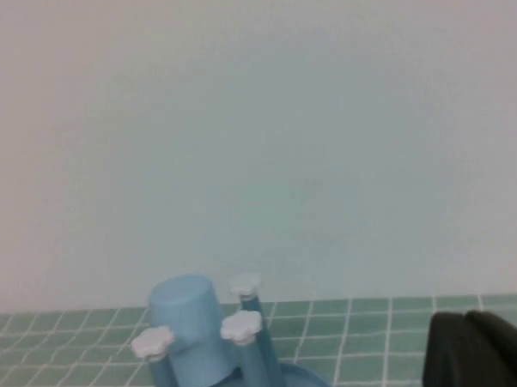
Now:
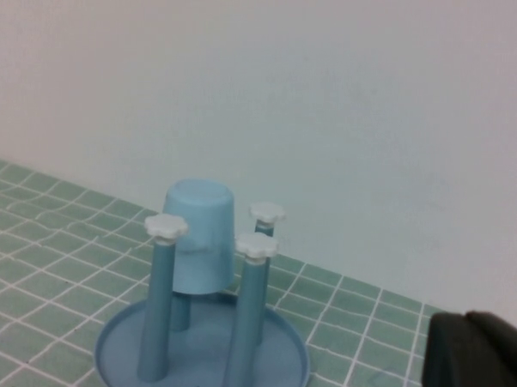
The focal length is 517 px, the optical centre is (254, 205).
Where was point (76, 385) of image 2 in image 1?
out of view
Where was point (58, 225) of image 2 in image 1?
[73, 358]
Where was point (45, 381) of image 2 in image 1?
out of view
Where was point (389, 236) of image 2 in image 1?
[373, 248]
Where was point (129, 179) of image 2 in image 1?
[122, 288]
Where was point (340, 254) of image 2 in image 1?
[338, 281]
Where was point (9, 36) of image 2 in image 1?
out of view
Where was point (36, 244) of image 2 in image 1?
[58, 386]
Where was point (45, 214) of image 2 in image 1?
[57, 352]
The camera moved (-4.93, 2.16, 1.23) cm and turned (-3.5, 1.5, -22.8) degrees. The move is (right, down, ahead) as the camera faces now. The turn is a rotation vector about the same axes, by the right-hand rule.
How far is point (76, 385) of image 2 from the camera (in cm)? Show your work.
In image 1: out of view, so can't triangulate
Depth ≈ 39.5 cm
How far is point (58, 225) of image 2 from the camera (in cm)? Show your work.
In image 1: (73, 358)
Lens distortion: small
With the camera's turn undone = (73, 358) rotated by (3.5, -1.5, 22.8) degrees = (21, 242)
Shift in x = 21 - 58 = -37 px
Pixels from centre = 21 - 254 = -233 px
Depth = (focal length · move right - pixels from centre · move ahead) / shift = (517 · (-4.93) - (-233) · 1.23) / (-37) = (-2548.81 - (-286.59)) / (-37) = -2262.22 / (-37) = 61.1 cm
